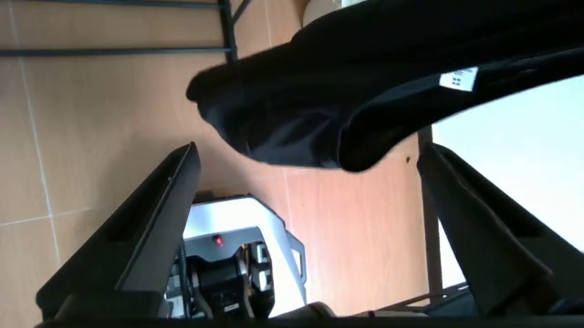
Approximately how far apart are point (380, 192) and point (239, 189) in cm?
73.9

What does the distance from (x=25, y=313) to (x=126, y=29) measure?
0.981m

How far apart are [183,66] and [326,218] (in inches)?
34.81

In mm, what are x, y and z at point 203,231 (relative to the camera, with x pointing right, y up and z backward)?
(-259, -207, -917)

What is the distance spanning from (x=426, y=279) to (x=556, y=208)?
2.528ft

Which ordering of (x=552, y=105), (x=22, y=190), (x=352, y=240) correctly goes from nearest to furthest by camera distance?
(x=22, y=190) < (x=552, y=105) < (x=352, y=240)

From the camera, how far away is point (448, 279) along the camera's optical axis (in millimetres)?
1581

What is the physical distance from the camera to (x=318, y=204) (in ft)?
4.554

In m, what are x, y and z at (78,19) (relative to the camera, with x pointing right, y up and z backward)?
(-0.693, 0.478, -0.990)

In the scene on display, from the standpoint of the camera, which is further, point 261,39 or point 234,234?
point 261,39

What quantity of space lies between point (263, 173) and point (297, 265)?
16.05 inches

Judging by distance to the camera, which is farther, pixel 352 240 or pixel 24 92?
pixel 352 240

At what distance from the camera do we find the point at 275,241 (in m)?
1.003

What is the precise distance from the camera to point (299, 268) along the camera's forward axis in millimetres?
1075

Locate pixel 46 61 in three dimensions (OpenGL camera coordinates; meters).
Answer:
(-0.769, 0.328, -0.958)

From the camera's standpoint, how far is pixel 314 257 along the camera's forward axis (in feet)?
4.520

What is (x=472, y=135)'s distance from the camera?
4.559 feet

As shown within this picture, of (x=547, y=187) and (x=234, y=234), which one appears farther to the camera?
(x=547, y=187)

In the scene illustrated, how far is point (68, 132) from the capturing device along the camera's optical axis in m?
0.983

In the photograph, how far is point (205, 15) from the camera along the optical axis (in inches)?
45.82

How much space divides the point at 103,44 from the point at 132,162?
1.357 feet

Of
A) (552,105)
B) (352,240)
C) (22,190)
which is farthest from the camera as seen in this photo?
(352,240)

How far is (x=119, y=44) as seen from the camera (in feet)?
3.413
